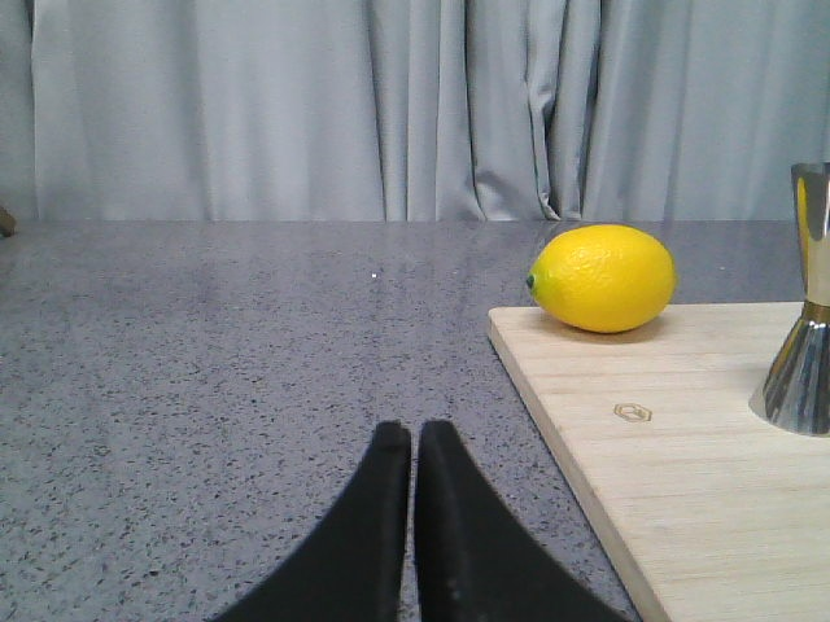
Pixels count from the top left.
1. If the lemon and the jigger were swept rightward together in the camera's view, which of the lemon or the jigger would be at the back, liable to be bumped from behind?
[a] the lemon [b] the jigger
a
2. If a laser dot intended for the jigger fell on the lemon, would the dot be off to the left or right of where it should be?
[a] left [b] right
a
